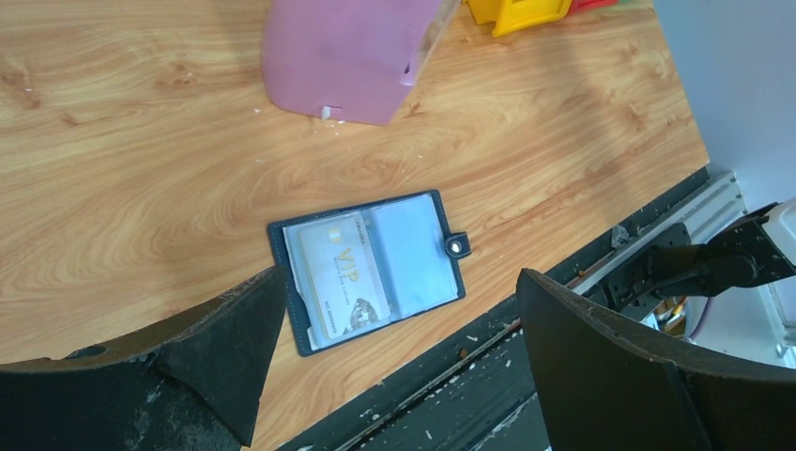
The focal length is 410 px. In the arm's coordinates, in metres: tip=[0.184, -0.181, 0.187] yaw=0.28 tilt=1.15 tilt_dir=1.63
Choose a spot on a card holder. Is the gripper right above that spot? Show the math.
Card holder: at (372, 254)
Going straight down, the gripper lands at: (294, 294)
Error right in the picture ~ 0.058 m
Error up in the picture ~ 0.034 m
Picture right, in the arm's axes = (cos(yaw), sin(yaw)) = (cos(0.28), sin(0.28)) = (0.961, 0.276)
Picture up, in the arm's axes = (-sin(yaw), cos(yaw)) = (-0.276, 0.961)
Move = error right * picture right + error up * picture up = 0.058 * (0.961, 0.276) + 0.034 * (-0.276, 0.961) = (0.046, 0.049) m
Target = tip + move = (0.184, -0.181) + (0.046, 0.049) = (0.230, -0.132) m
Distance to move = sqrt(0.046**2 + 0.049**2) = 0.067 m
Lined up (within 0.02 m)? 0.067 >= 0.02, so no
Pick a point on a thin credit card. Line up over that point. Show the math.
Thin credit card: at (335, 241)
Going straight down, the gripper lands at: (294, 294)
Error right in the picture ~ 0.026 m
Error up in the picture ~ 0.041 m
Picture right, in the arm's axes = (cos(yaw), sin(yaw)) = (cos(0.28), sin(0.28)) = (0.961, 0.276)
Picture up, in the arm's axes = (-sin(yaw), cos(yaw)) = (-0.276, 0.961)
Move = error right * picture right + error up * picture up = 0.026 * (0.961, 0.276) + 0.041 * (-0.276, 0.961) = (0.014, 0.047) m
Target = tip + move = (0.184, -0.181) + (0.014, 0.047) = (0.198, -0.134) m
Distance to move = sqrt(0.014**2 + 0.047**2) = 0.049 m
Lined up already (within 0.02 m)? 0.049 >= 0.02, so no
